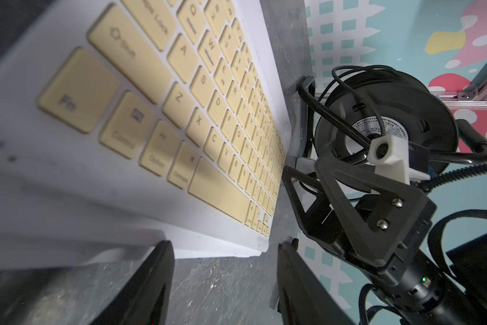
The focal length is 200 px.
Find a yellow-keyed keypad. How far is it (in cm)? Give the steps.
Pixel: (76, 96)
Opposite edges: (61, 119), (100, 63)
Apparent size = √((100 - 61)² + (119 - 63)²) = 68 px
Physical size ≈ 2.4 cm
Distance from the camera = focal length · physical size / apparent size = 200 · 2.4 / 68 = 7.1 cm
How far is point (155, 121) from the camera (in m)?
0.101
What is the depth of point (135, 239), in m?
0.098
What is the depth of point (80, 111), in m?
0.075
